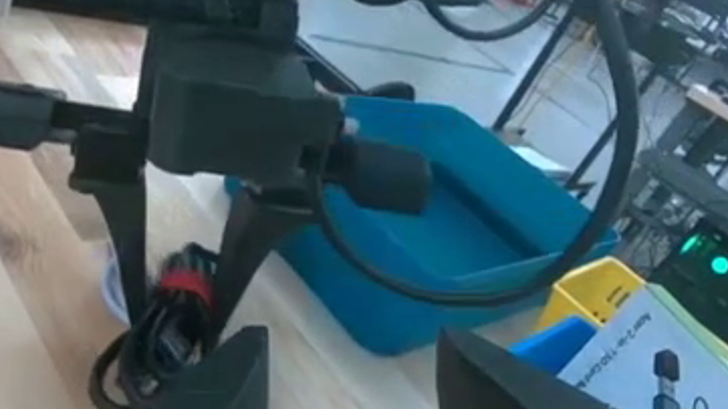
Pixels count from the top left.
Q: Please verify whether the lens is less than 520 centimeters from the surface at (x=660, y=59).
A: Yes
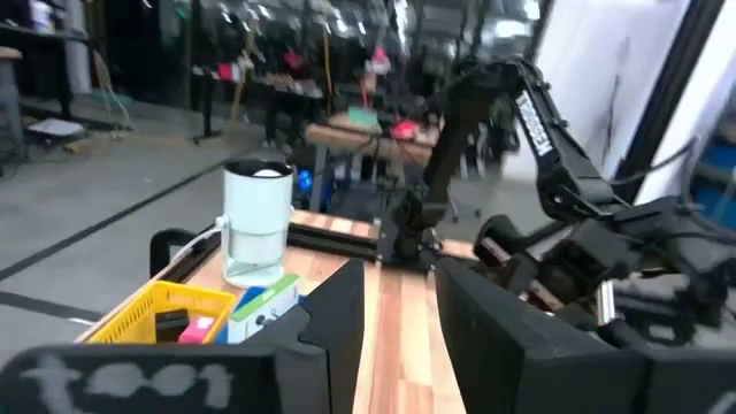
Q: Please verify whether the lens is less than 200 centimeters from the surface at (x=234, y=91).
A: No
